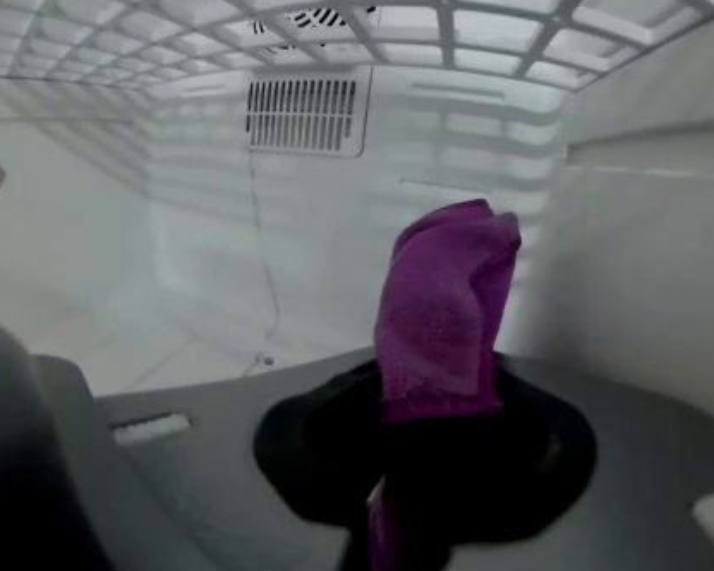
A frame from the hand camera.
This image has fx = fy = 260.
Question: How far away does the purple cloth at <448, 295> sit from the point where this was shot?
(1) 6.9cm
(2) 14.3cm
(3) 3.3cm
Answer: (1)

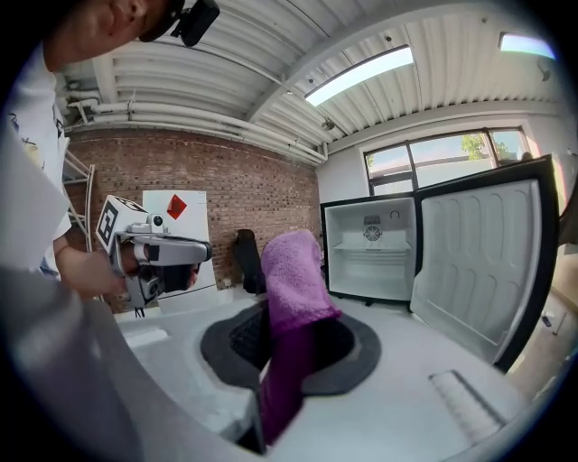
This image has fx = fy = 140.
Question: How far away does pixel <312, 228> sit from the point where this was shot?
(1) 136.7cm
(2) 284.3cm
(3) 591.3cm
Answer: (2)

